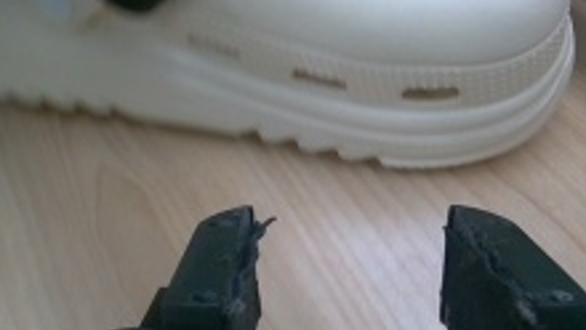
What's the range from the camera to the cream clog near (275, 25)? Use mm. Somewhere near 186 millimeters.
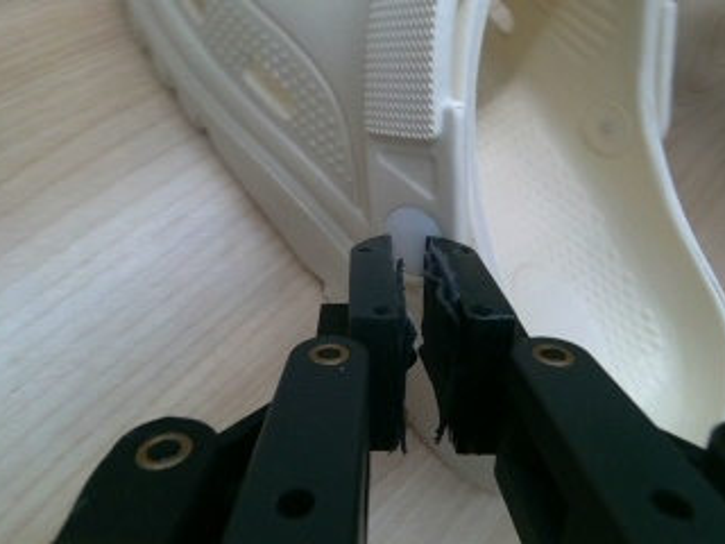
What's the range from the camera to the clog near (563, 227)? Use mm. Somewhere near 156 millimeters.
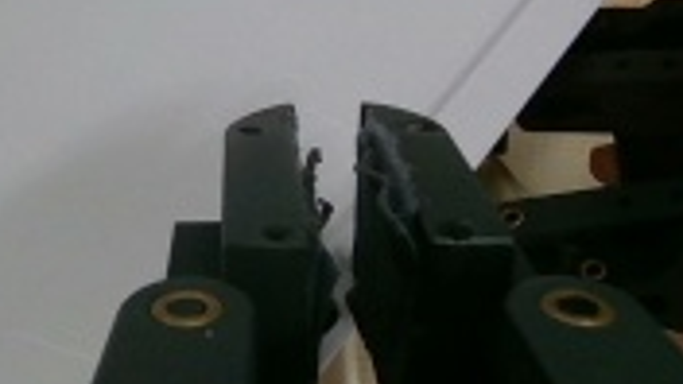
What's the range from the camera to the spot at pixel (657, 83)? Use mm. Somewhere near 205 millimeters.
